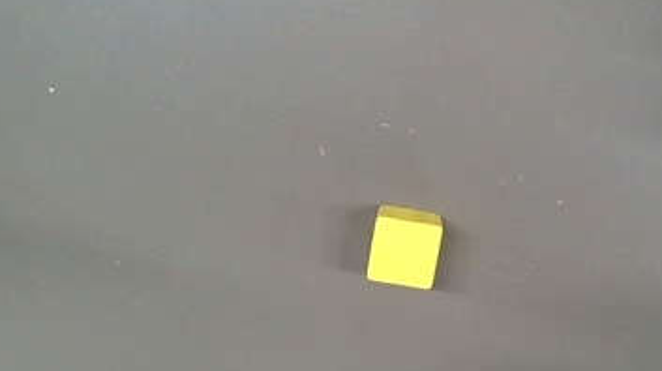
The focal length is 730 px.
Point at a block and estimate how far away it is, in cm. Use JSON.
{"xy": [404, 248], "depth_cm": 53.6}
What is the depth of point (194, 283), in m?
0.59
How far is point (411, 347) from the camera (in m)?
0.60
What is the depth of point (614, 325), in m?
0.59
